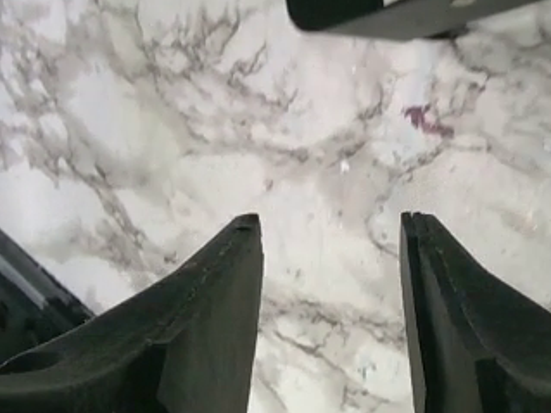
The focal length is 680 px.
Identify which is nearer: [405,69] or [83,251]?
[405,69]

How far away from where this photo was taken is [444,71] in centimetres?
26.5

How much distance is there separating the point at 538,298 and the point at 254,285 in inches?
5.99

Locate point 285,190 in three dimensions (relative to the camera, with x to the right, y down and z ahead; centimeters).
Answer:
(0.6, -0.8, 34.2)

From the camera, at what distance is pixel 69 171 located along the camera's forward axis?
501mm

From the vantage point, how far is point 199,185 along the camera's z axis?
15.49 inches

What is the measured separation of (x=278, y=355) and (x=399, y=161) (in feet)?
0.43

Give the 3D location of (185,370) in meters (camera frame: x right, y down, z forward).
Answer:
(-0.011, 0.020, 0.089)

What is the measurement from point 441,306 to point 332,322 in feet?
0.80

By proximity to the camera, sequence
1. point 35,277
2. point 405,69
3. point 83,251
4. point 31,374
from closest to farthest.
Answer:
1. point 31,374
2. point 405,69
3. point 83,251
4. point 35,277

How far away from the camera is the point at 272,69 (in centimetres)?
33.8

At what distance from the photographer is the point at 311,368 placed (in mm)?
345

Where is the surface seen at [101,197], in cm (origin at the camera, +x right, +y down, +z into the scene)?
(-11.6, -0.7, 47.4)

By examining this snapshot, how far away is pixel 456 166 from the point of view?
0.877 ft

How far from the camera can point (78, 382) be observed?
6.4 centimetres

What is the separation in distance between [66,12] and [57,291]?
0.21 metres

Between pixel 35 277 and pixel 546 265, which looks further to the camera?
pixel 35 277

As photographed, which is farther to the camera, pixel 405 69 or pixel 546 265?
pixel 405 69

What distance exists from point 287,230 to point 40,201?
0.877 ft

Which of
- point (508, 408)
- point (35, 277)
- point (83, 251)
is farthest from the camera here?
point (35, 277)

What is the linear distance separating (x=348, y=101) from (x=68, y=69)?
0.26 meters

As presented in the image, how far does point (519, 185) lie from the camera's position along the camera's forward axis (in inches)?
9.77

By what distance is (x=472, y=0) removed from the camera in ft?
0.66
